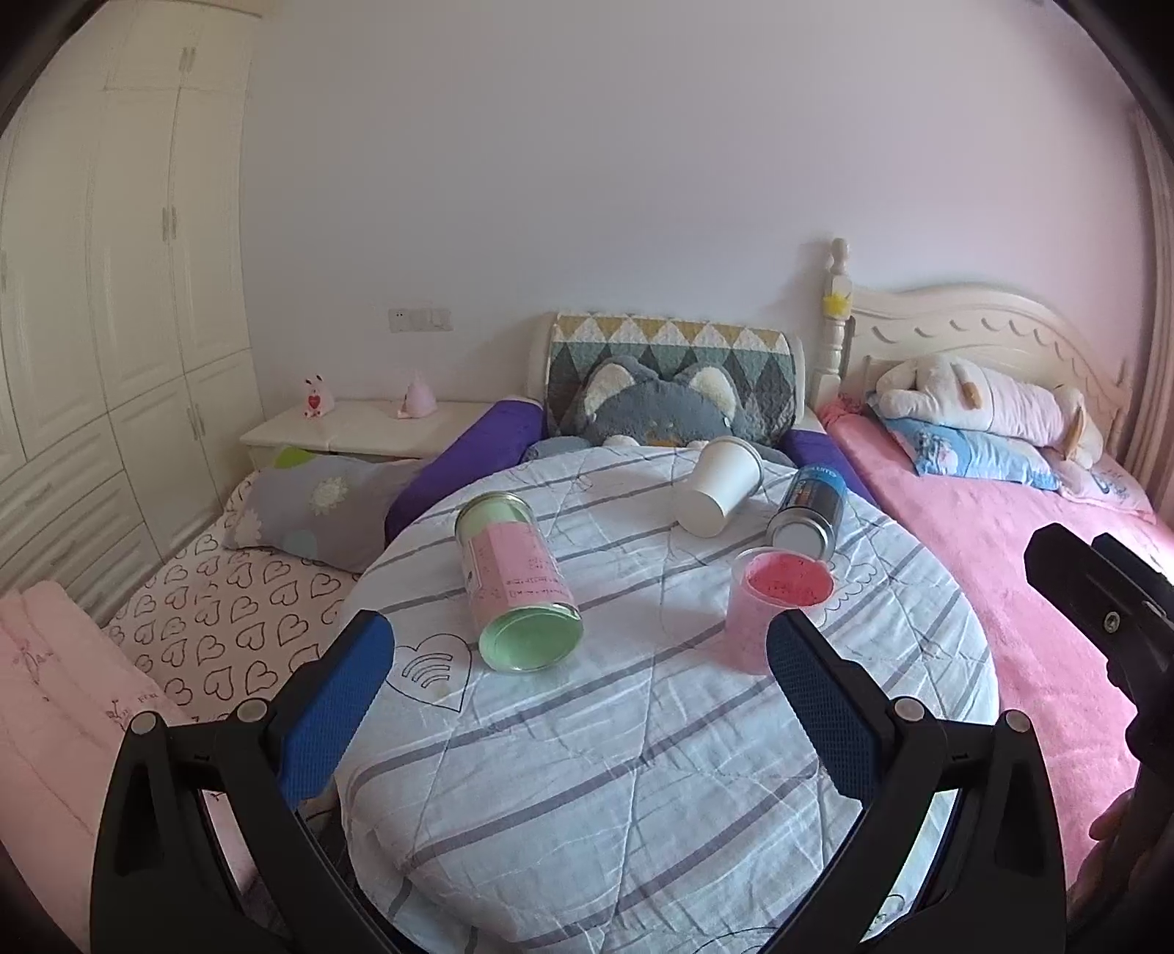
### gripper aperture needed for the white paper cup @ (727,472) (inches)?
2.2

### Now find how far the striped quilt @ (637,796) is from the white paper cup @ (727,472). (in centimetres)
30.9

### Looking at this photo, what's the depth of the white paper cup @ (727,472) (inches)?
16.7

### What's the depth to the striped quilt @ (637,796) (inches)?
7.9

